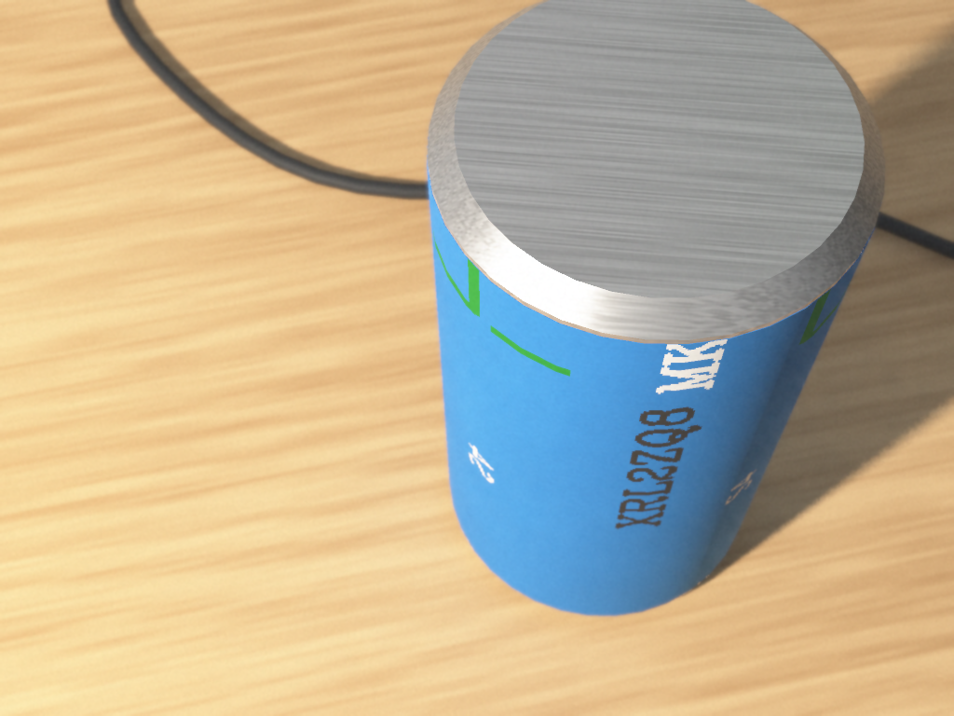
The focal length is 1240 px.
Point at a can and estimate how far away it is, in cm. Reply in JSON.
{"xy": [635, 281], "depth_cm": 16.4}
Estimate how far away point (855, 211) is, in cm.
17.0
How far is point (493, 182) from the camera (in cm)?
17.2
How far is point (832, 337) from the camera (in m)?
0.301
